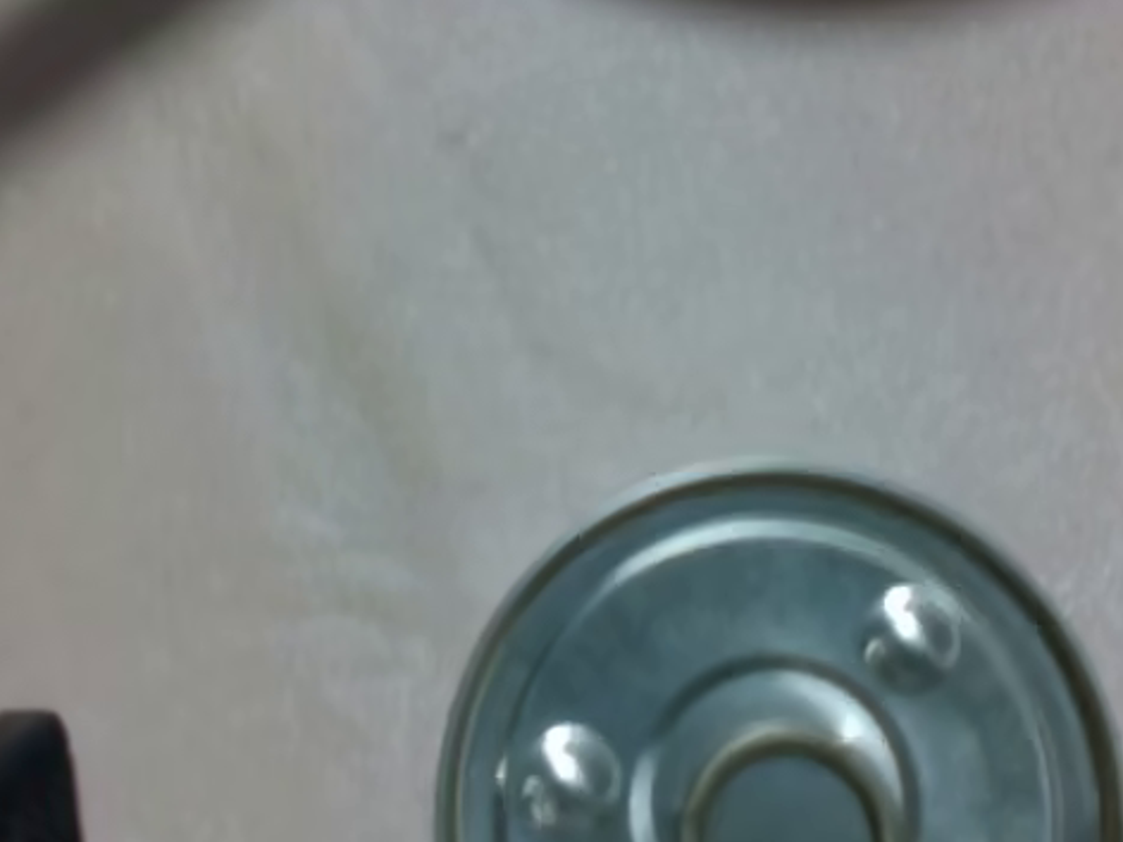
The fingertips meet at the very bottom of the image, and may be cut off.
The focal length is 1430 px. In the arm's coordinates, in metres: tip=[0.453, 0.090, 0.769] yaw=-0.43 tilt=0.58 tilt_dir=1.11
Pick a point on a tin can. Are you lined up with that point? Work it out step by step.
Tin can: at (783, 747)
Spot straight below the gripper: (620, 801)
Error right in the image ≈ 0.015 m
Error up in the image ≈ 0.005 m
Image right, in the arm's axes = (cos(yaw), sin(yaw)) = (cos(-0.43), sin(-0.43)) = (0.909, -0.417)
Image up, in the arm's axes = (-sin(yaw), cos(yaw)) = (0.417, 0.909)
Move = error right * image right + error up * image up = 0.015 * (0.909, -0.417) + 0.005 * (0.417, 0.909) = (0.016, -0.002) m
Target = tip + move = (0.453, 0.090) + (0.016, -0.002) = (0.469, 0.088) m
Distance to move = sqrt(0.016^2 + (-0.002)^2) = 0.016 m
Lined up (within 0.02 m)? 0.016 < 0.02, so yes
